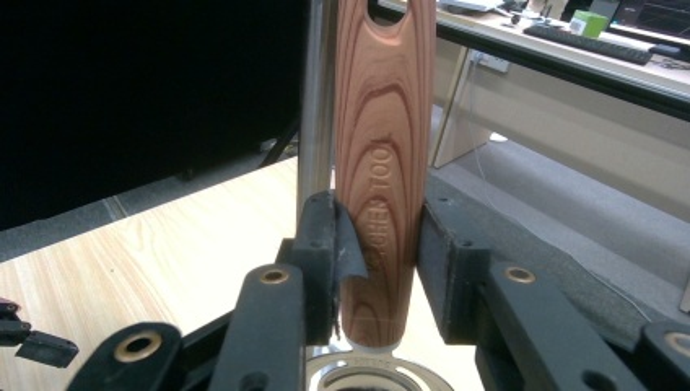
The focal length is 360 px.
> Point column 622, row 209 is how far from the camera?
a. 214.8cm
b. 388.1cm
a
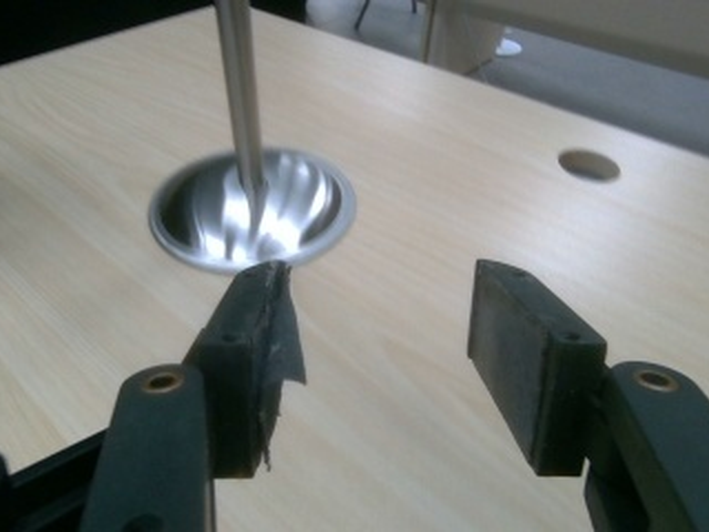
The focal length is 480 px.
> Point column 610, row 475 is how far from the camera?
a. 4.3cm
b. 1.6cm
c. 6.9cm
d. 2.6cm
c
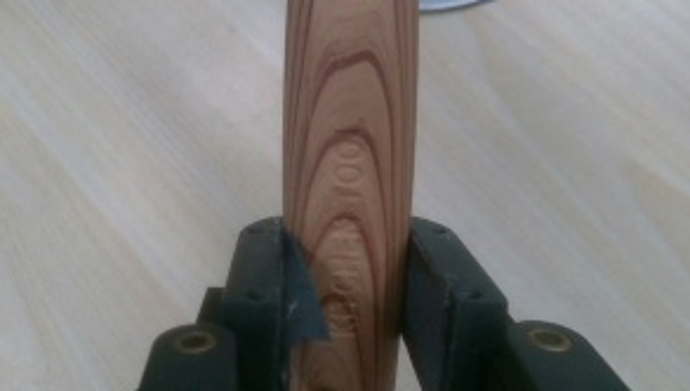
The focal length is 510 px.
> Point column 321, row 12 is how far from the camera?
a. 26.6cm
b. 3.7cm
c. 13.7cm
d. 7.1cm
d
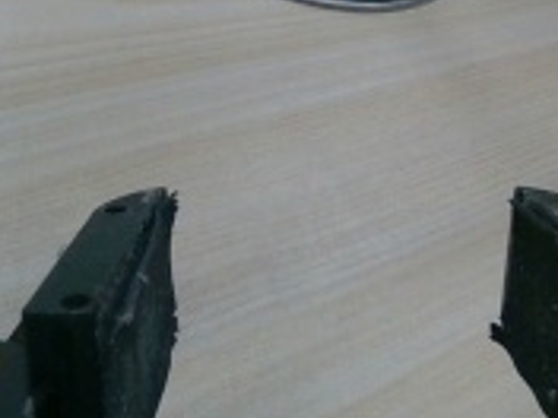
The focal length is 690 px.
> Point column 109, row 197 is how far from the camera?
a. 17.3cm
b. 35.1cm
a
